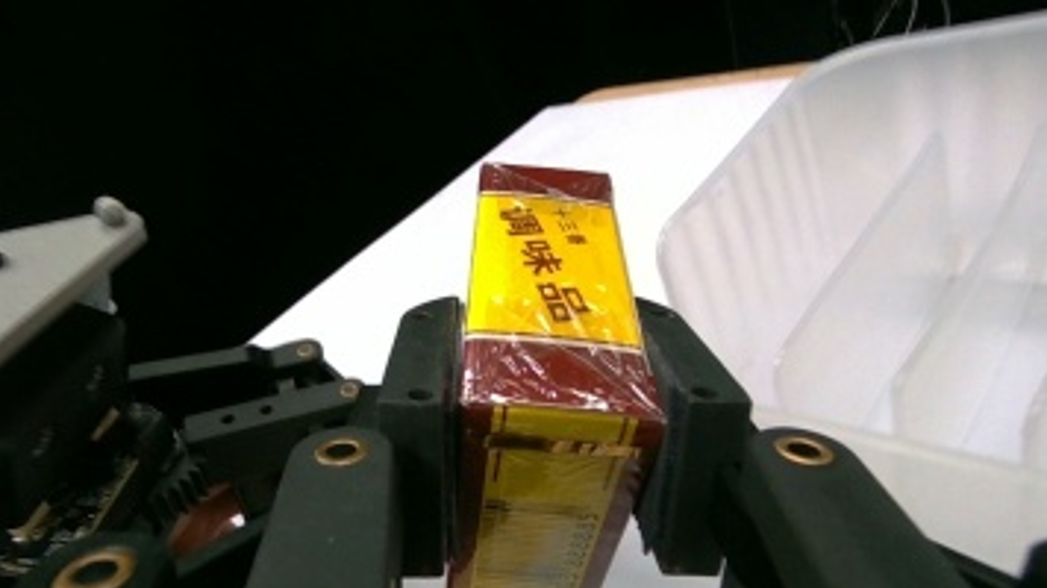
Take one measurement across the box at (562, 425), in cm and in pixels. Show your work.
Actual size ≈ 2.4 cm
Endpoints: (463, 419), (660, 432)
Size in the image = √((660 − 463)² + (432 − 419)²) = 197 px
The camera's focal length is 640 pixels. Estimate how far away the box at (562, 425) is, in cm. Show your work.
Distance from the camera = focal length × actual size ÷ size in the image = 640 × 2.4 ÷ 197 = 7.8 cm
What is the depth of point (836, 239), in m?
0.25
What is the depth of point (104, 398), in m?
0.15
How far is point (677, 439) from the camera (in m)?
0.08
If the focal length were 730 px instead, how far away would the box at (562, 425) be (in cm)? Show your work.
Distance from the camera = focal length × actual size ÷ size in the image = 730 × 2.4 ÷ 197 = 8.9 cm
